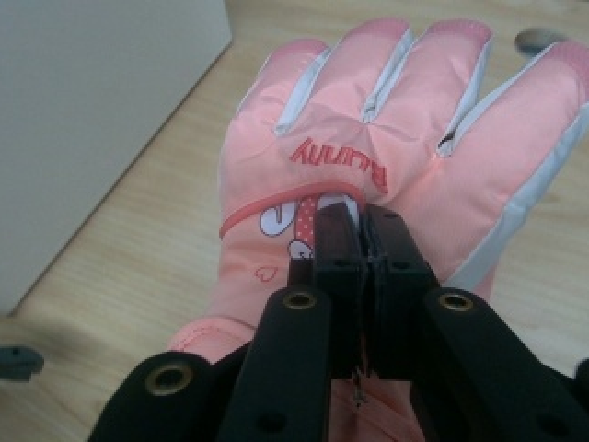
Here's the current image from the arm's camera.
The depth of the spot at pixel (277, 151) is 127 mm.
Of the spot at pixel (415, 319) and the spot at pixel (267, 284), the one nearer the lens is the spot at pixel (415, 319).
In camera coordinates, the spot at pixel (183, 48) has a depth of 306 mm.
